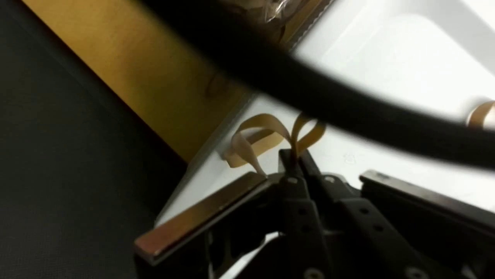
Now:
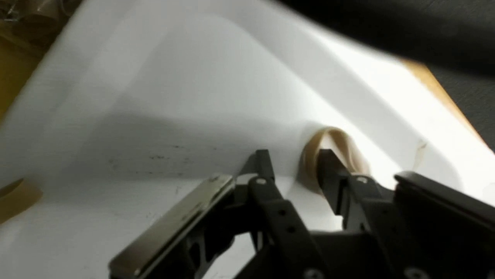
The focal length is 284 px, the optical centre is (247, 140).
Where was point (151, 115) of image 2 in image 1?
[358, 90]
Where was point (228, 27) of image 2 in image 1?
[424, 27]
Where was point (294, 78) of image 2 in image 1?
[467, 63]
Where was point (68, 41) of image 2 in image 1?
[315, 41]
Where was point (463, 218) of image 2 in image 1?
on the gripper
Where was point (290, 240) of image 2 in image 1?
on the gripper
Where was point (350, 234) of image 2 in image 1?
on the gripper
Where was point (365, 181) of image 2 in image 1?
on the gripper
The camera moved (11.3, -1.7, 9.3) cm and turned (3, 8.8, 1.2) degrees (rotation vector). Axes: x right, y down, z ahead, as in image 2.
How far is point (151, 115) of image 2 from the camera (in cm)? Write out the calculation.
In image 1: (358, 90)
Lens distortion: small
Without the rotation = (358, 90) rotated by (-3, -8.8, -1.2) degrees = (309, 105)
Shift in x = 309 - 151 = 158 px
Pixels from centre = 309 - 247 = 62 px
Depth = (focal length * move right - pixels from centre * move ahead) / shift = (284 * 11.3 - 62 * 9.3) / 158 = (3209.2 - 576.6) / 158 = 2632.6 / 158 = 16.7 cm
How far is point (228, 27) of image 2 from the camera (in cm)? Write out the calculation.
In image 1: (424, 27)
Lens distortion: small
Without the rotation = (424, 27) rotated by (-3, -8.8, -1.2) degrees = (364, 49)
Shift in x = 364 - 228 = 136 px
Pixels from centre = 364 - 247 = 117 px
Depth = (focal length * move right - pixels from centre * move ahead) / shift = (284 * 11.3 - 117 * 9.3) / 136 = (3209.2 - 1088.1) / 136 = 2121.1 / 136 = 15.6 cm
